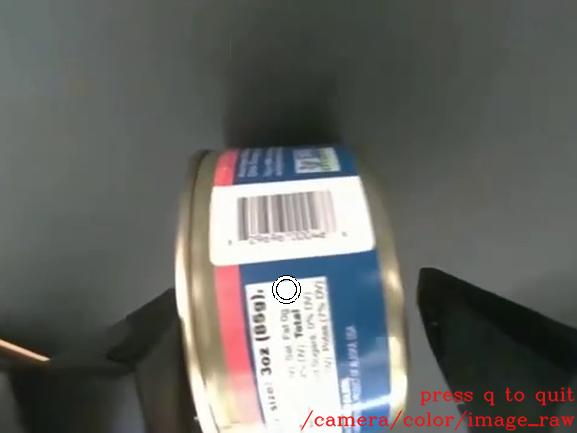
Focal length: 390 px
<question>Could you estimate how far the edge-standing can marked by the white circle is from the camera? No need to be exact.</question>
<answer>approximately 79 mm</answer>
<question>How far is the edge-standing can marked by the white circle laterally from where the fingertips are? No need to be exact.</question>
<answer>left 9 mm</answer>
